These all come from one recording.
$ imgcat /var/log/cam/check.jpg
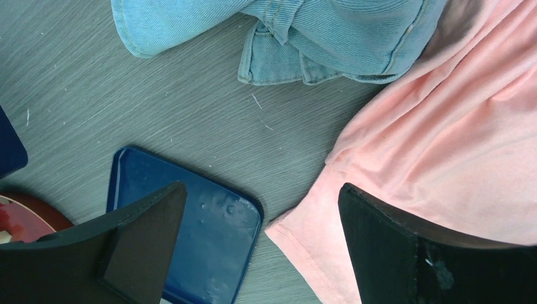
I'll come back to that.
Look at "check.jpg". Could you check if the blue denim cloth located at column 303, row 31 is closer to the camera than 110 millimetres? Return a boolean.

false

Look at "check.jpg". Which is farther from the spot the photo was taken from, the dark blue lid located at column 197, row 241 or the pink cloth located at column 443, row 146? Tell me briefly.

The more distant is the dark blue lid.

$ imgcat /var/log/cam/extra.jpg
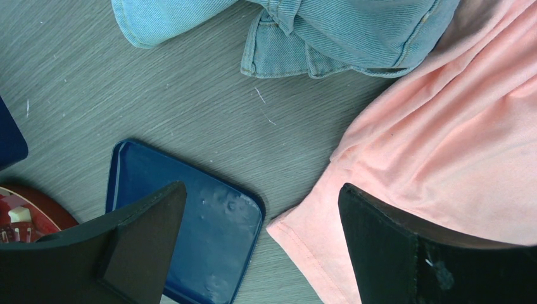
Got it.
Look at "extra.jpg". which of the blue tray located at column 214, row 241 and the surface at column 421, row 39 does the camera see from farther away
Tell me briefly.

I'd go with the blue tray located at column 214, row 241.

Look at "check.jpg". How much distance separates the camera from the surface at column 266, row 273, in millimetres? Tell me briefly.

It's about 305 millimetres away.

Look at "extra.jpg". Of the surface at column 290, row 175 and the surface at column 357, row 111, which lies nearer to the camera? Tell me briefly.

The nearer one is the surface at column 357, row 111.

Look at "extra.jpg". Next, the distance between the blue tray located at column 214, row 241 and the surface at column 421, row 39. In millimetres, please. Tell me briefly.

The distance is about 266 millimetres.

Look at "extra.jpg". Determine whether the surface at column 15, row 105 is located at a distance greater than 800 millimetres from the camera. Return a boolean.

false

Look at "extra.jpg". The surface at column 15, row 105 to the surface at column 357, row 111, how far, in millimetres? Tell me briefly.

It comes to 418 millimetres.

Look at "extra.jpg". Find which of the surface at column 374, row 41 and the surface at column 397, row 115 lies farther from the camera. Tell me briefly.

My answer is the surface at column 397, row 115.

